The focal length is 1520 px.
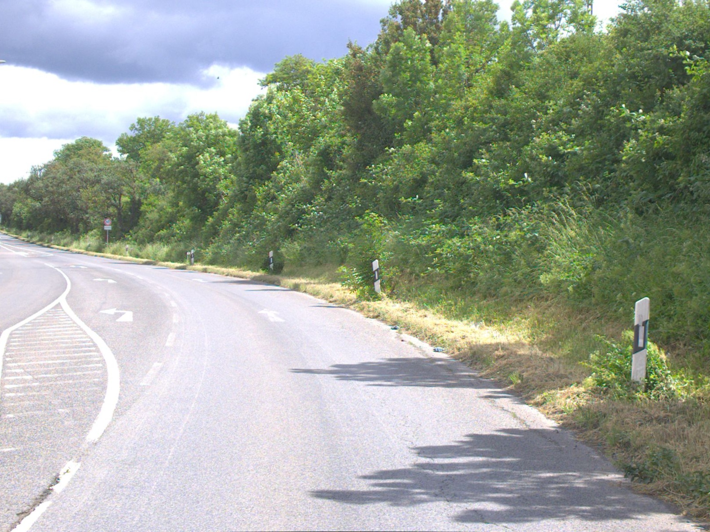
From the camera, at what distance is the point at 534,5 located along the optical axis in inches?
1537

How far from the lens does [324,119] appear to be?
7129 cm

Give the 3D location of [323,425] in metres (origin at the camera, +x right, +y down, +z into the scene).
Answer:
(-0.26, 1.31, 12.57)

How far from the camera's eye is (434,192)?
1645 inches

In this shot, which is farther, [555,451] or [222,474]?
[555,451]

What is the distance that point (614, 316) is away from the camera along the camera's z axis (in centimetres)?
1982

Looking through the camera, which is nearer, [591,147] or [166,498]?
[166,498]

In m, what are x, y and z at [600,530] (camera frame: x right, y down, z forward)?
(1.33, 1.42, 8.25)

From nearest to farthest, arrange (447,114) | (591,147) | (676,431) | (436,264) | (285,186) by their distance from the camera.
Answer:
(676,431)
(591,147)
(436,264)
(447,114)
(285,186)

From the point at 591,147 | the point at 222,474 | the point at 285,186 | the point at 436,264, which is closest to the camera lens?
the point at 222,474

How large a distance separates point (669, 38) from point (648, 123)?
10.3ft

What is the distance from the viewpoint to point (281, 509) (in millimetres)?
8574

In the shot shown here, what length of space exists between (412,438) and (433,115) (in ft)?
112

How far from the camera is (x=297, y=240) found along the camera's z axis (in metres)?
61.9

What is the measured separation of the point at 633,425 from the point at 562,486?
2114mm

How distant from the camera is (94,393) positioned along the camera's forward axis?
14944mm

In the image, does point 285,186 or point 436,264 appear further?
point 285,186

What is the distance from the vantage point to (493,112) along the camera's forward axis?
3943 cm

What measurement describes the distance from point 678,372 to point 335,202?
1779 inches

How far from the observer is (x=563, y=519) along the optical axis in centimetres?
845

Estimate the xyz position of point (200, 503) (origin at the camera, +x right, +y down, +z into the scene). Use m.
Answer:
(-0.89, 1.37, 8.81)

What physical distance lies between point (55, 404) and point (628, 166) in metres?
14.0

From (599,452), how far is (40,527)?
4.68m
